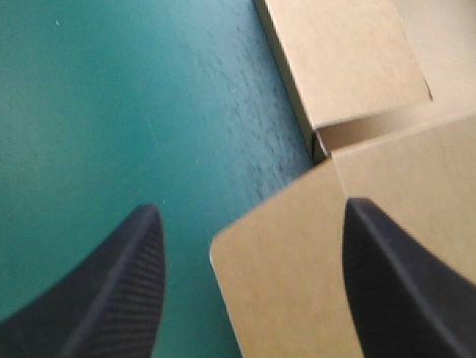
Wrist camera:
Operator: Distance from the jaw tips to the box at 437,23 along the approach axis (inches)? Round it.
Robot: 13 inches
Operator: Estimate the left/right move needed to align the gripper with the box at 437,23. Give it in inches. Round it.
Robot: right: 7 inches
